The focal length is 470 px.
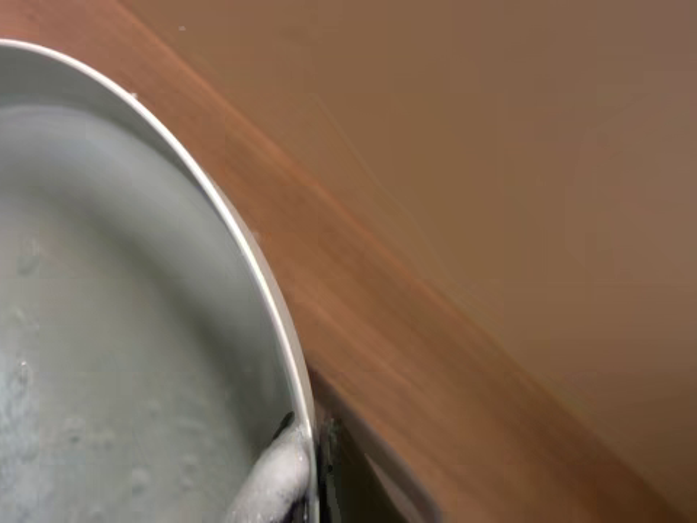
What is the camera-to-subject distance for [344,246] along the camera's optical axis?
0.558 m

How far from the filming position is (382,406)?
1.539 ft

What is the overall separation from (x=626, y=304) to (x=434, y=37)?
377 millimetres

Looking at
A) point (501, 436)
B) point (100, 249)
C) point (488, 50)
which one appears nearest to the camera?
point (100, 249)

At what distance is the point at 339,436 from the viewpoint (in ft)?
0.261

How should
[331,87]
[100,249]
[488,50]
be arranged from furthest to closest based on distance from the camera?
1. [331,87]
2. [488,50]
3. [100,249]

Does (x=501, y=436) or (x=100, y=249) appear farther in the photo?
(x=501, y=436)

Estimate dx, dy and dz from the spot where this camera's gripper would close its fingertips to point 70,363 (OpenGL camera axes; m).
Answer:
(-0.072, 0.005, -0.034)

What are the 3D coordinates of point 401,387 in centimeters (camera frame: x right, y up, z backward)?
(5.5, -13.2, -50.2)

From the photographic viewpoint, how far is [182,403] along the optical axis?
11.7cm

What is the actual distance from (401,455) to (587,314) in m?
0.306

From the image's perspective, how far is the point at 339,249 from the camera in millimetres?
548

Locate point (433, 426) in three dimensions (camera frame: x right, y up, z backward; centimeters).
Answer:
(8.8, -17.3, -50.3)

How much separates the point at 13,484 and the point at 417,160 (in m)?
0.471

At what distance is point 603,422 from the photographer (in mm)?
707

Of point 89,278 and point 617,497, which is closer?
point 89,278

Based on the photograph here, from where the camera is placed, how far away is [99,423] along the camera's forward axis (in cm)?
12.7

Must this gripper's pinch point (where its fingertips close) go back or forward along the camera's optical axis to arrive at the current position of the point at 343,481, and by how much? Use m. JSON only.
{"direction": "back", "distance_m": 0.030}

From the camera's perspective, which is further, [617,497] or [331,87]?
[617,497]

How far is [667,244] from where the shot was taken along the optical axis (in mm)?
513

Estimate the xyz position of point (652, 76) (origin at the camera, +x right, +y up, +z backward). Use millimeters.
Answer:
(259, 159, -420)

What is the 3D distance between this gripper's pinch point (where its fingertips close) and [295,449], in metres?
0.021

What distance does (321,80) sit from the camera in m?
0.504

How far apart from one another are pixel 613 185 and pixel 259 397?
0.488m

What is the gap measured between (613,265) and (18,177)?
1.879 ft

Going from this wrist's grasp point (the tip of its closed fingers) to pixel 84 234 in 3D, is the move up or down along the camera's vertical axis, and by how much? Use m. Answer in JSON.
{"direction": "up", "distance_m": 0.042}

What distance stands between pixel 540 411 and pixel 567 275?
0.208m
